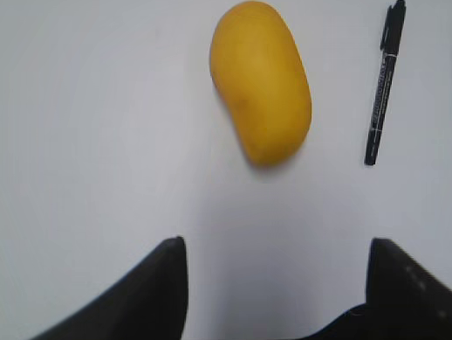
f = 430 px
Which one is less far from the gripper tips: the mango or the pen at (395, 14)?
the mango
